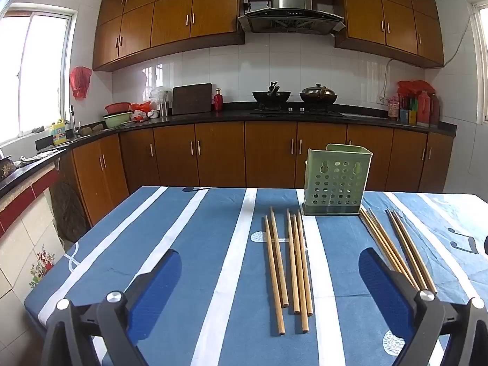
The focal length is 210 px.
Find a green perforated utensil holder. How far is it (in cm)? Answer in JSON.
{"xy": [337, 173], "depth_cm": 41.6}
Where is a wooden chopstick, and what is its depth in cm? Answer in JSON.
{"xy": [268, 239], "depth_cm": 36.9}
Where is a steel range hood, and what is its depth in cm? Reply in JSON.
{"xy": [292, 14], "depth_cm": 124.8}
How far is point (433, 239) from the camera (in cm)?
35.1
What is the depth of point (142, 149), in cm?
156.9
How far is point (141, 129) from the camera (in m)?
1.500
